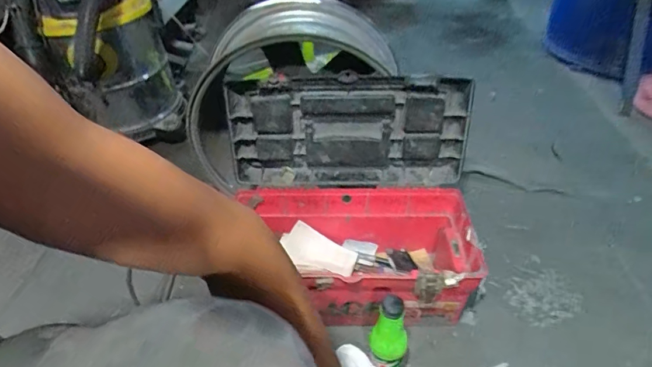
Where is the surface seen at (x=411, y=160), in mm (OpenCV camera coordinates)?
(164, -44, 811)

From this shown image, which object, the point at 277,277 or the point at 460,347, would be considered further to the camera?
the point at 460,347

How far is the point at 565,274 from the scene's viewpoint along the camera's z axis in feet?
2.798

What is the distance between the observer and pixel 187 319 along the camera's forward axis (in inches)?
7.71

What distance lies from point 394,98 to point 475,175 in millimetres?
473

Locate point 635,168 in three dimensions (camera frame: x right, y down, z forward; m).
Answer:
(0.861, -0.043, 1.170)

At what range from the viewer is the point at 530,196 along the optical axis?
1.037 metres

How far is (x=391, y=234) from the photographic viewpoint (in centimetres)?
85.6

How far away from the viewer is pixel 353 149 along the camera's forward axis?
0.811 metres

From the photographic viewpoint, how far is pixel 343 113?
75.8 centimetres

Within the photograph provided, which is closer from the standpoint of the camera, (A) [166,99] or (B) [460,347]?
(B) [460,347]

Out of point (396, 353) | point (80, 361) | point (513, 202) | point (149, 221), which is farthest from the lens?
point (513, 202)

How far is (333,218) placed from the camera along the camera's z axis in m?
0.842

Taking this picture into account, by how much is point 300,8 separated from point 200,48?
1.145m

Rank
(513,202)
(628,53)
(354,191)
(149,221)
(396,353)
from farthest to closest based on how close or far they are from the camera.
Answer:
(628,53)
(513,202)
(354,191)
(396,353)
(149,221)

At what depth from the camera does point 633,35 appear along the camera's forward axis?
123.8cm

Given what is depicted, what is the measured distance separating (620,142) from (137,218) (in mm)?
1361

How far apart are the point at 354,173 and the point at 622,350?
56.1 centimetres

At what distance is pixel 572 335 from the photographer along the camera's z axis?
29.38 inches

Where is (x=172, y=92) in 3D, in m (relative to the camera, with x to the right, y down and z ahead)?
(-0.483, -0.285, 1.321)

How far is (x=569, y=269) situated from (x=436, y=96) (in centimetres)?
46.0

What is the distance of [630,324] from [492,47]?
124.7 centimetres

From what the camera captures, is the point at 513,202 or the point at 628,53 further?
the point at 628,53
